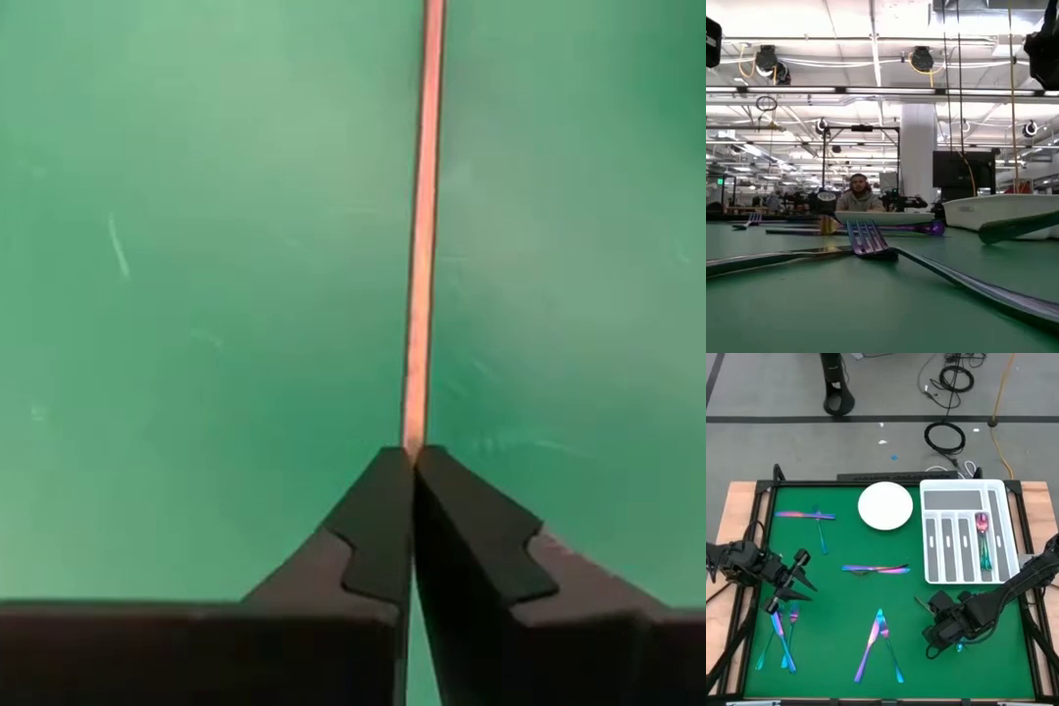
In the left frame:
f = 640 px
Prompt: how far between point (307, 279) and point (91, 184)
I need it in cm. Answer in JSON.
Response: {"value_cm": 6}

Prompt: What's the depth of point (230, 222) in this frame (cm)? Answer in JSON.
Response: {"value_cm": 15}

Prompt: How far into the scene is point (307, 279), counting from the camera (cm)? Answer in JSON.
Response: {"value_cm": 15}

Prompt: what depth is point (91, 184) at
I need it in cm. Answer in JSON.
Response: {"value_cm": 16}

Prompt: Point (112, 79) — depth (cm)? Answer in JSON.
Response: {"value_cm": 16}

